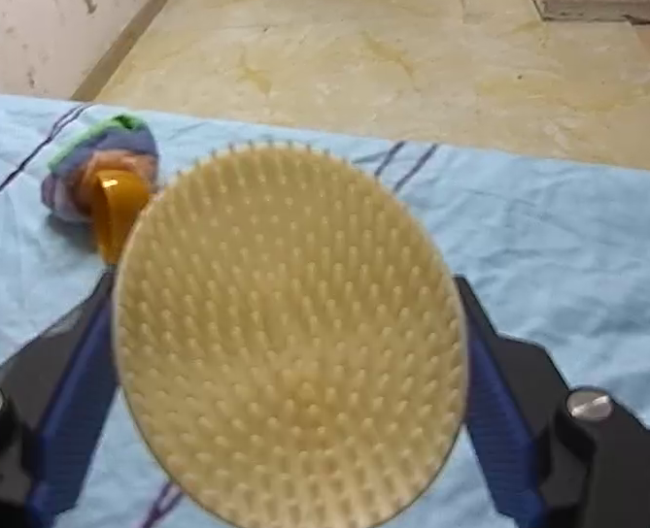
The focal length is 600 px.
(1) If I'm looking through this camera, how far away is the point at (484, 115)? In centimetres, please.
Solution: 150.1 cm
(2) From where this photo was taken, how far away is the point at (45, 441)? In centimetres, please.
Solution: 7.9 cm
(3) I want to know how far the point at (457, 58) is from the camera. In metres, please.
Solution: 1.690 m
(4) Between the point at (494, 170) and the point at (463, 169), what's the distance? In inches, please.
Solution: 0.6 in
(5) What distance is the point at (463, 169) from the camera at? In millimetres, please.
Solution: 275 mm
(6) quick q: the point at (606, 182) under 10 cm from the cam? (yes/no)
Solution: no
